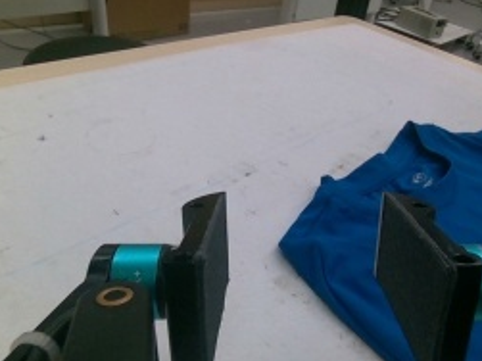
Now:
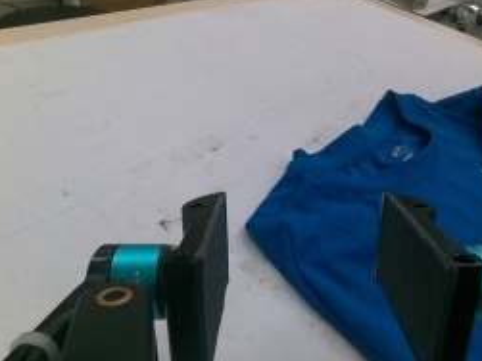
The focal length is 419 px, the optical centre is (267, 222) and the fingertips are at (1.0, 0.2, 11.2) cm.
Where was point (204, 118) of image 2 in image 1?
[237, 145]
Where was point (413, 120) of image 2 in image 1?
[433, 148]
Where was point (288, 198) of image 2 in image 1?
[317, 220]
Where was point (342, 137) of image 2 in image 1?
[366, 164]
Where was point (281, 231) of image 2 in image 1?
[312, 250]
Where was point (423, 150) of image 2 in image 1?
[442, 177]
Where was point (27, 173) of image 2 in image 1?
[82, 194]
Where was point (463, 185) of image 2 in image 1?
[481, 211]
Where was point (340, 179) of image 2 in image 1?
[365, 203]
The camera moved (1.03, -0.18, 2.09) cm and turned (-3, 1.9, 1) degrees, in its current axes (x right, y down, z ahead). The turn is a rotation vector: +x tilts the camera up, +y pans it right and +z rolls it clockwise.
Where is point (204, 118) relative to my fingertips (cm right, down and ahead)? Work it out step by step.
Same point in image 1: (237, 145)
Lens distortion: small
Without the rotation = (237, 145) rotated by (3, -1.9, -1) degrees = (221, 122)
Disparity in x = 221 − 204 = 17 px
Pixels from centre = 221 − 267 = -46 px
Depth = (focal length × move right − pixels from centre × move ahead) ÷ disparity = (419 × 1.03 − (-46) × 2.09) ÷ 17 = (431.57 − (-96.14)) ÷ 17 = 527.71 ÷ 17 = 31.0 cm
Right of the camera = (x − centre x) × depth ÷ focal length = (204 − 267) × 31.0 ÷ 419 = -4.7 cm
Down from the camera = (y − centre y) × depth ÷ focal length = (118 − 222) × 31.0 ÷ 419 = -7.7 cm
From the fingertips = (right, down, depth) − fingertips = (-4.7, -7.7, 31.0) − (1.0, 0.2, 11.2) = (-5.7, -7.9, 19.8) cm
Between the fingers? no
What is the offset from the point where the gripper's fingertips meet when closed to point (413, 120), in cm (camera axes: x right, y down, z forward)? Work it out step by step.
Same point in image 1: (433, 148)
Lens distortion: small
Without the rotation = (433, 148) rotated by (3, -1.9, -1) degrees = (417, 123)
Disparity in x = 417 − 413 = 4 px, too small to triangulate
Estimated depth ≈ 32.9 cm
Right of the camera ≈ 11.6 cm
Down from the camera ≈ -8.1 cm
From the fingertips = (right, down, depth) − fingertips = (11.6, -8.1, 32.9) − (1.0, 0.2, 11.2) = (10.6, -8.3, 21.7) cm
Between the fingers? no
